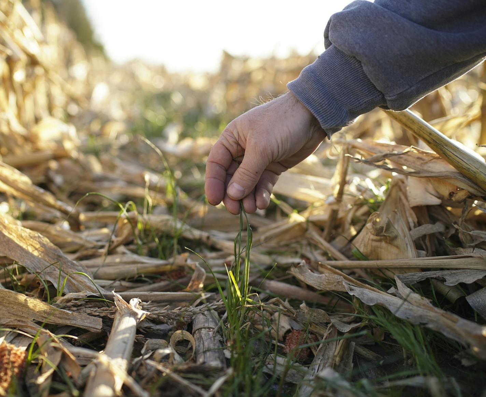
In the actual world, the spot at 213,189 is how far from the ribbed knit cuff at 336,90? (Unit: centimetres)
17.9 centimetres

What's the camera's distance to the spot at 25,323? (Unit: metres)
0.492 metres

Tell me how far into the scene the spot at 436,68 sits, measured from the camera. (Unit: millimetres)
519 millimetres

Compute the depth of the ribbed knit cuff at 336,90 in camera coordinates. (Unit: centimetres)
54.0 centimetres

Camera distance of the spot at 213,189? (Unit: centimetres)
57.1 centimetres

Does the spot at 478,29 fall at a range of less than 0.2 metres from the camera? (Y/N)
N

